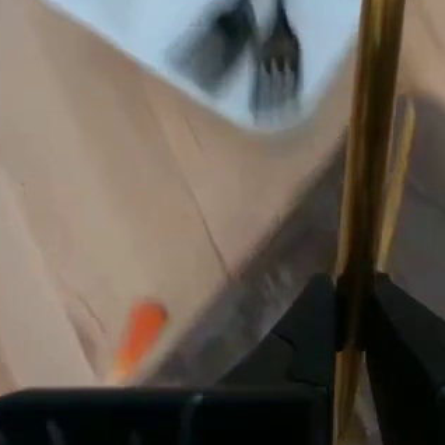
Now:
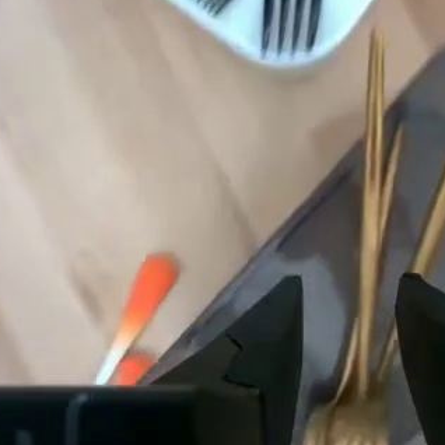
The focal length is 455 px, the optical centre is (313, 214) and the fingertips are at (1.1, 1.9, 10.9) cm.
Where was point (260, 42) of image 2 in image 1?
[251, 112]
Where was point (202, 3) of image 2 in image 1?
[197, 82]
